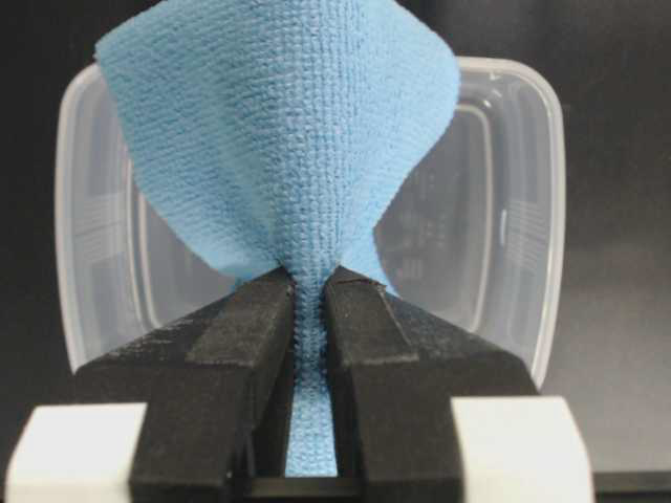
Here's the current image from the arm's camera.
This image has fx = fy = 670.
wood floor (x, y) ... No wood floor visible.
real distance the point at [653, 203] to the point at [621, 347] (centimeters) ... 7
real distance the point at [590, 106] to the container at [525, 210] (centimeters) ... 6
